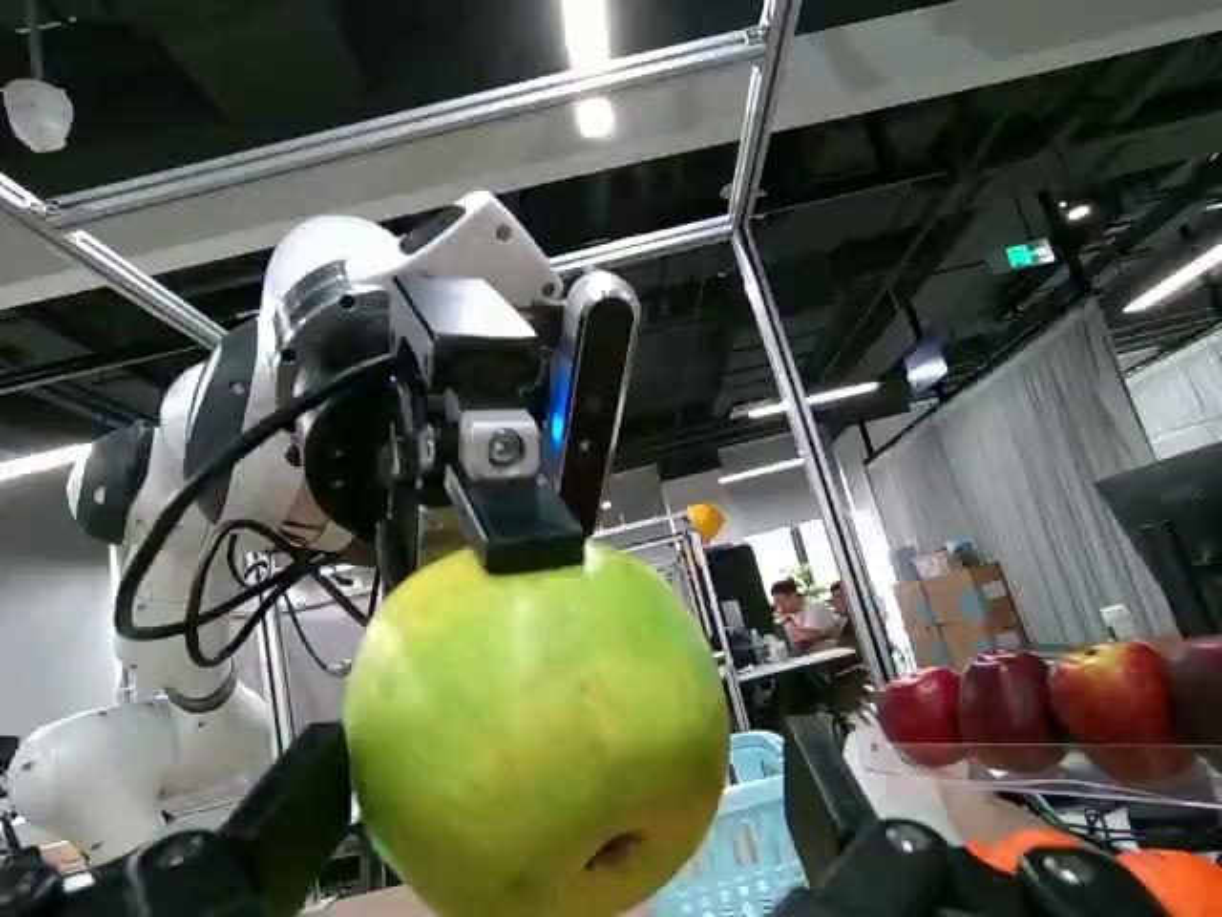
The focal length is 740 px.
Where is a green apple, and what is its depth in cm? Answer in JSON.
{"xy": [537, 715], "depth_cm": 10.9}
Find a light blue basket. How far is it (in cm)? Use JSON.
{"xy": [745, 868], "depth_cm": 62.0}
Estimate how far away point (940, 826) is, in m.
0.554
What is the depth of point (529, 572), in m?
0.130
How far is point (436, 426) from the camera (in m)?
0.158
